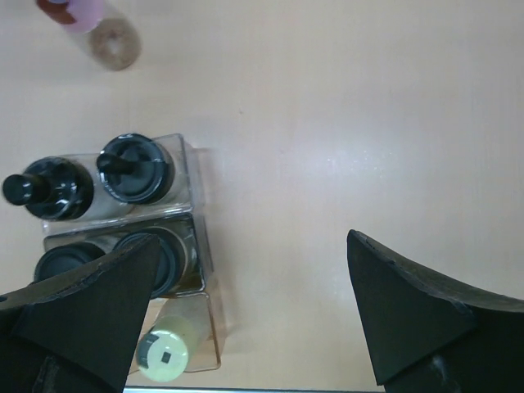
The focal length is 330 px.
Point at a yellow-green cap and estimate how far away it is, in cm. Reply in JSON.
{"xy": [166, 350], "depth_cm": 27.4}
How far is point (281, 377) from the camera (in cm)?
37.9
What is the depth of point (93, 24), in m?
0.308
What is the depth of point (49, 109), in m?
0.393
